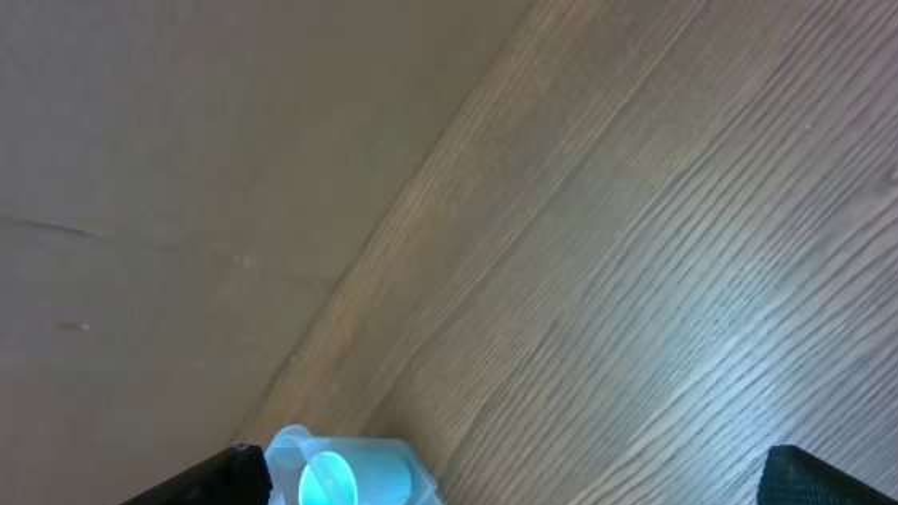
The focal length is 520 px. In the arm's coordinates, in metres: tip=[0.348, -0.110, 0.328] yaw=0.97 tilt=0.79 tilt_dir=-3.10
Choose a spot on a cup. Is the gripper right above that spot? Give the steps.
Cup: pixel (353, 485)
Where the gripper would land: (746, 404)
Gap right in the image ~ -0.299 m
Gap up in the image ~ -0.073 m
Image right, in the arm's axes = (cos(yaw), sin(yaw)) = (cos(0.97), sin(0.97)) = (0.565, 0.825)
Image up, in the arm's axes = (-sin(yaw), cos(yaw)) = (-0.825, 0.565)
Move = gap right * image right + gap up * image up = -0.299 * (0.565, 0.825) + (-0.073) * (-0.825, 0.565) = (-0.109, -0.288) m
Goal = tip + move = (0.348, -0.110) + (-0.109, -0.288) = (0.239, -0.398) m
Length of the move = sqrt((-0.109)**2 + (-0.288)**2) = 0.308 m
Lined up (within 0.02 m)? 0.308 >= 0.02, so no
